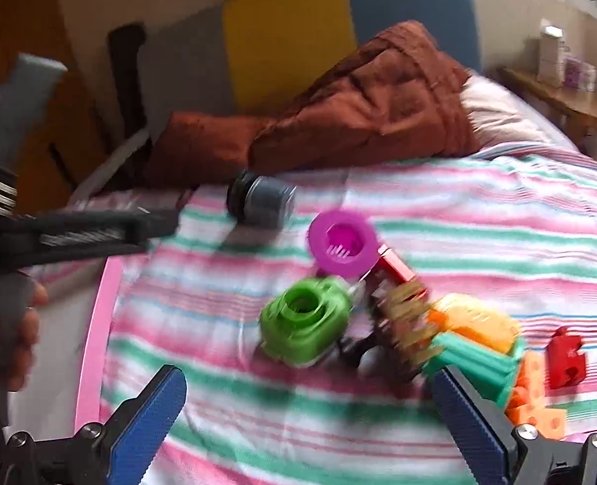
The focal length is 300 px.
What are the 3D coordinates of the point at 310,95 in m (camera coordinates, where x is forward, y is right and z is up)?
(0.549, 0.020, 0.291)

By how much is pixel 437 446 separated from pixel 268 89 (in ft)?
3.054

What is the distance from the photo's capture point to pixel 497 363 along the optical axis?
0.457 feet

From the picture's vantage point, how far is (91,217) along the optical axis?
0.369ft

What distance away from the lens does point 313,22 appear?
0.698m

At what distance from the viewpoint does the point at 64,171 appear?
1025 millimetres

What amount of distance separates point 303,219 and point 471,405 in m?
0.264

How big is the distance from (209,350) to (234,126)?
0.302 metres

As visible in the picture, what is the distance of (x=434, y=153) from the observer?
0.377 metres

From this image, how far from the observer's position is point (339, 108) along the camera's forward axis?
0.373 metres

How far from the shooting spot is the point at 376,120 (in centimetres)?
37.1

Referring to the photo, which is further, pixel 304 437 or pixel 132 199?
pixel 132 199

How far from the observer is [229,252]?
0.999ft

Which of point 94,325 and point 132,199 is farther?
point 132,199

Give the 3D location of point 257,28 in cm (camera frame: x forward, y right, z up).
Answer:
(73.5, -12.6, 64.8)

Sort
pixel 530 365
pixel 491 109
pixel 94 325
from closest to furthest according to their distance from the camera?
pixel 530 365
pixel 94 325
pixel 491 109

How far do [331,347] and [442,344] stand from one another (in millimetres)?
81

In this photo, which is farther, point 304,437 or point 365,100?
point 365,100

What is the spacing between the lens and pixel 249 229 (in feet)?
1.071

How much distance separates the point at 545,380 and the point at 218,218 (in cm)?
36.4

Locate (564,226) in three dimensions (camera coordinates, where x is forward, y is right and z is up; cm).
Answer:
(24.4, 30.1, 3.0)

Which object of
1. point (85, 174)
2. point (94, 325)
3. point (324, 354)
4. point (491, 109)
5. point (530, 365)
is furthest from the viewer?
point (85, 174)

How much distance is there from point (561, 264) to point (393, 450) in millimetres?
239
